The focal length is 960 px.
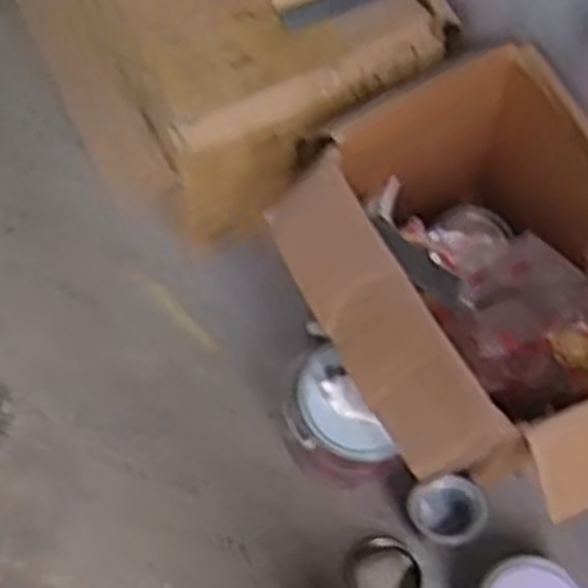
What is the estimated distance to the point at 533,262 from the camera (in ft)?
3.894

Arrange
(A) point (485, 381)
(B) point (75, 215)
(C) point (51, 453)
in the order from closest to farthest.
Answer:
(A) point (485, 381), (C) point (51, 453), (B) point (75, 215)

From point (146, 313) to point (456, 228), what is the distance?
454 mm

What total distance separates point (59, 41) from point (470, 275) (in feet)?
2.269

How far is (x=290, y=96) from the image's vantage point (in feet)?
3.963

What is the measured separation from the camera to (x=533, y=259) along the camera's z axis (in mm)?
1188

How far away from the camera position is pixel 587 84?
1.195 meters

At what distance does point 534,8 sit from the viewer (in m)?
1.234

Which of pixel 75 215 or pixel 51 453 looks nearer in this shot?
pixel 51 453

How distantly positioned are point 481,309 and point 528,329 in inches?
2.48

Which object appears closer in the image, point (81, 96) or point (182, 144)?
point (182, 144)

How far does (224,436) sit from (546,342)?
451 mm

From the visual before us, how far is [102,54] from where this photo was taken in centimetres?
126.3

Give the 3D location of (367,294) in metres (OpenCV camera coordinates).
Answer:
(0.081, 0.001, 1.100)

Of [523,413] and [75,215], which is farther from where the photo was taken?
[75,215]

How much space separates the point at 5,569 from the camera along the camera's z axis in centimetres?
122.2

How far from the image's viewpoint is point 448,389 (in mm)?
1055

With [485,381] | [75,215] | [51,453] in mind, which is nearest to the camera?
[485,381]

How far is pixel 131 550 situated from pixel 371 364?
42.2 cm

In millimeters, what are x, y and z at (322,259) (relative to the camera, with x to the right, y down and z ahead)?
(32, -39, 1134)

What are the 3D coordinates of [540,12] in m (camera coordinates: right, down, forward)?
(0.295, -0.340, 1.227)

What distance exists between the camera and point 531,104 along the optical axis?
1234mm

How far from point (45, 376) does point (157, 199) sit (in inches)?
12.32
